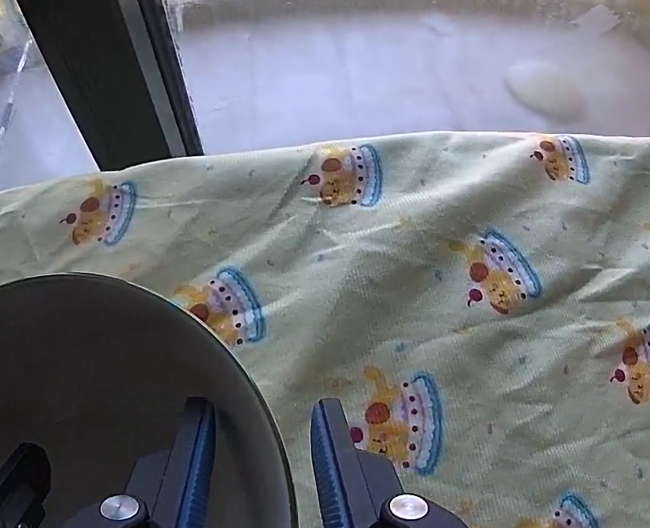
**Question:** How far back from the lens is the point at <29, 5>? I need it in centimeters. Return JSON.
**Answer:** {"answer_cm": 25.2}

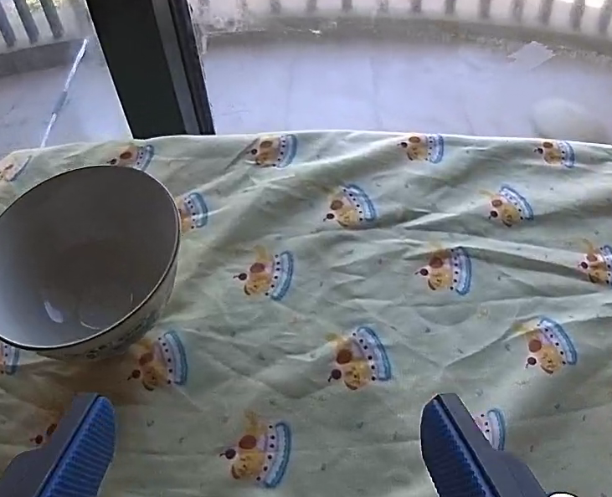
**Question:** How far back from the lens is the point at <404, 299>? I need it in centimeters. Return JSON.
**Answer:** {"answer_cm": 31.5}

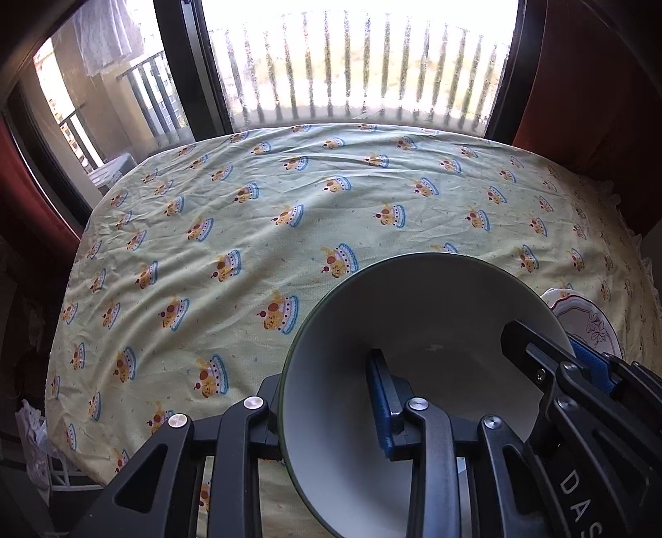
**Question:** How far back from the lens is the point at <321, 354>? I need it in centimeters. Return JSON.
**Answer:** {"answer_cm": 8.7}

